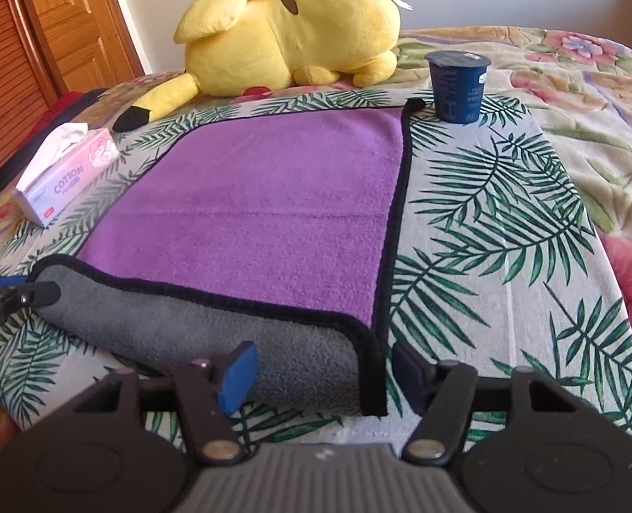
Estimate the distance from the camera to the surface at <70, 79>.

approximately 1.089 m

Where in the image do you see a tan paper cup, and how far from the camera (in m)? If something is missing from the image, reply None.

None

Distance of the surface at <231, 61> from the lens?

approximately 0.469 m

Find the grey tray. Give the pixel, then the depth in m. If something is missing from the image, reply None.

None

